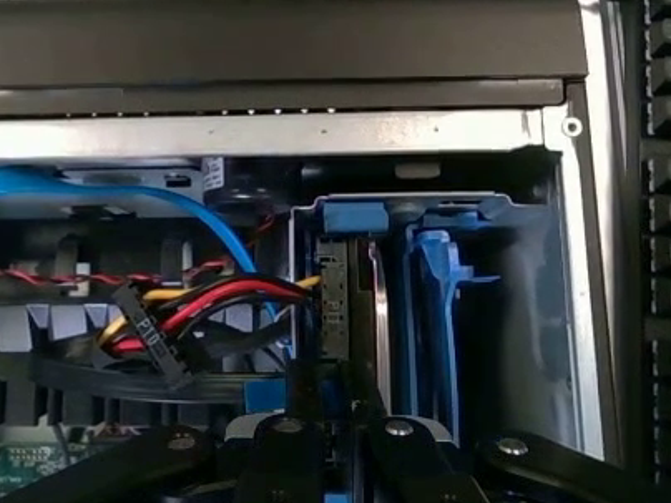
Measured from the camera, the disk at [357, 311] is 18 cm away.
In this photo, of the surface at [455, 309] and the surface at [635, 470], the more distant one is the surface at [635, 470].
From the camera, the surface at [661, 188] is more distant than the surface at [151, 67] by 15 cm.
The surface at [628, 103] sits 34 cm from the camera.
Comparing the surface at [520, 246] with the surface at [264, 107], the nearer to the camera is the surface at [264, 107].
A straight line from the disk at [357, 311] to the surface at [661, 188] would be 21 cm long.
